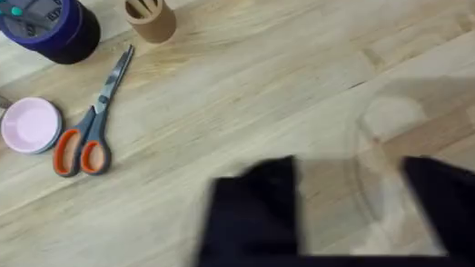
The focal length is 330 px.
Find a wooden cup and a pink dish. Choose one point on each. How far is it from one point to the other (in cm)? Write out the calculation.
Wooden cup: pixel (151, 16), depth ≈ 44.8 cm
Pink dish: pixel (31, 123), depth ≈ 47.4 cm
Difference across the image ≈ 23.2 cm
Depth difference = 47.4 - 44.8 = 2.6 cm
Straight-line distance = √(difference across the image² + depth difference²) = √(23.2² + 2.6²) = 23.3 cm
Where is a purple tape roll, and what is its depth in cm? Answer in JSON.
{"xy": [48, 14], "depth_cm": 43.7}
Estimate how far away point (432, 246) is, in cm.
44.1
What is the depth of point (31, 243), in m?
0.45
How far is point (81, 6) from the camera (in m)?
0.47
